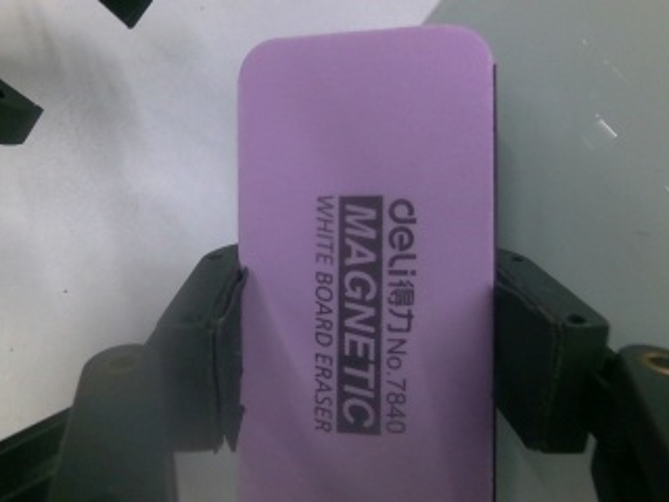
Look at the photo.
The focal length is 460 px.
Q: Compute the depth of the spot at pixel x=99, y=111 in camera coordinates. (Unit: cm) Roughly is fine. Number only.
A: 23
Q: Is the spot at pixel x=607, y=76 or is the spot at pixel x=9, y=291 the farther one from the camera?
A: spot at pixel x=9, y=291
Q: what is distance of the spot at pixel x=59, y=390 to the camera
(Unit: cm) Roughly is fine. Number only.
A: 15
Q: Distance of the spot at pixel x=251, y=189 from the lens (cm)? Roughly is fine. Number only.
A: 8
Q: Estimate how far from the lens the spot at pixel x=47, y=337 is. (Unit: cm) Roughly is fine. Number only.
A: 16
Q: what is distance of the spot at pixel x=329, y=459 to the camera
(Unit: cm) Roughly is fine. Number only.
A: 8
